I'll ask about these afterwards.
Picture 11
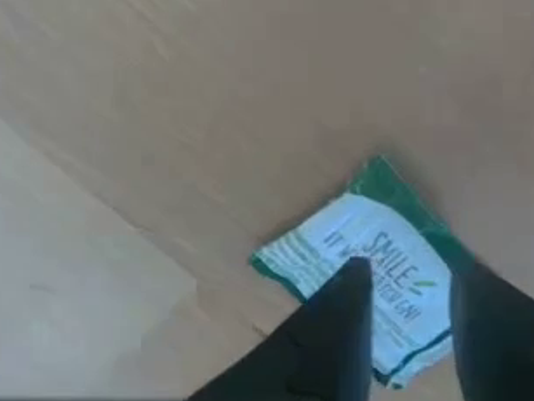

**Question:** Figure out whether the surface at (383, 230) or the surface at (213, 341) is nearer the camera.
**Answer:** The surface at (383, 230)

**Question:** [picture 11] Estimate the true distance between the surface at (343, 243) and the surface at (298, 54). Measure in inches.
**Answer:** 1.9 inches

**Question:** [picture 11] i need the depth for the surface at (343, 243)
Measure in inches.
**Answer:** 5.4 inches

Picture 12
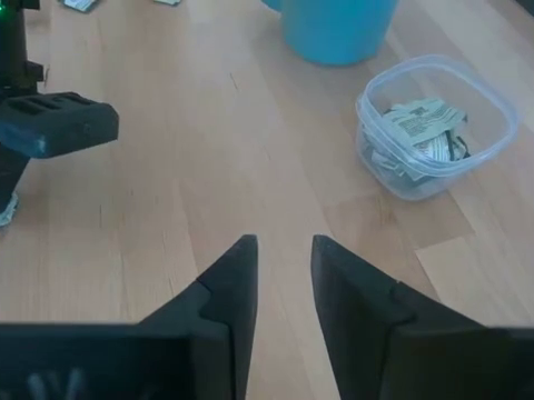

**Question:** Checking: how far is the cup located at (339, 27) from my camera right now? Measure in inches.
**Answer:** 11.7 inches

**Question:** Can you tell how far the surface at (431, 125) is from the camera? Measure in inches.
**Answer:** 9.1 inches

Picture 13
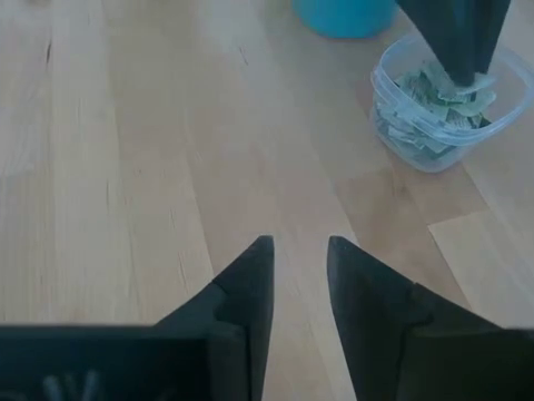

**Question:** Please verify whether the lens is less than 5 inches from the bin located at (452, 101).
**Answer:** No

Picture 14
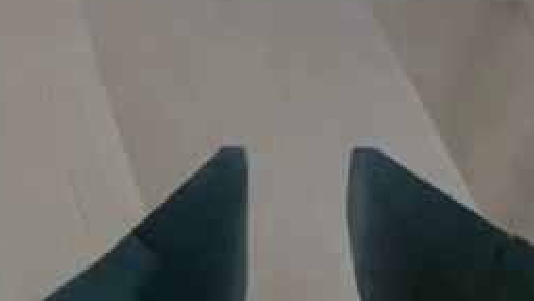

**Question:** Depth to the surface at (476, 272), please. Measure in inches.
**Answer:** 2.7 inches

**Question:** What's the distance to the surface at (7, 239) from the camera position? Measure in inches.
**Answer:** 8.0 inches

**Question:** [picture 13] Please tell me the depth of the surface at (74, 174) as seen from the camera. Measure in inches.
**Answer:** 10.0 inches

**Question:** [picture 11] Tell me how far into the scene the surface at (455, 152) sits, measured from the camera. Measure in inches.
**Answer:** 5.3 inches

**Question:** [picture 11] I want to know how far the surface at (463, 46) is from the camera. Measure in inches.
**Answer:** 5.0 inches

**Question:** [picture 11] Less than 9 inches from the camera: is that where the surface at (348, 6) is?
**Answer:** Yes

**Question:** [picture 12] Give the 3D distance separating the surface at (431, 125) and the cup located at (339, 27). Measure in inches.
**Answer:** 4.8 inches

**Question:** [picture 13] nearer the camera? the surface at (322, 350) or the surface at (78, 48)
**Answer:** The surface at (322, 350)

